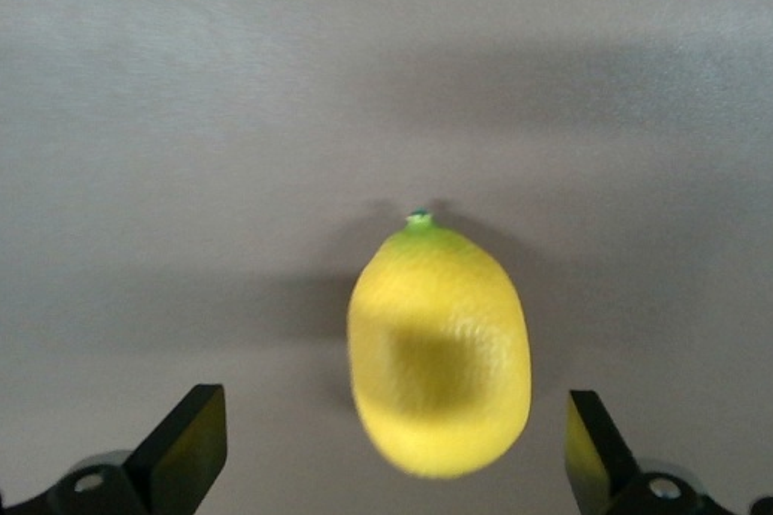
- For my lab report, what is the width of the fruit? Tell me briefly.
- Roughly 2.4 in.
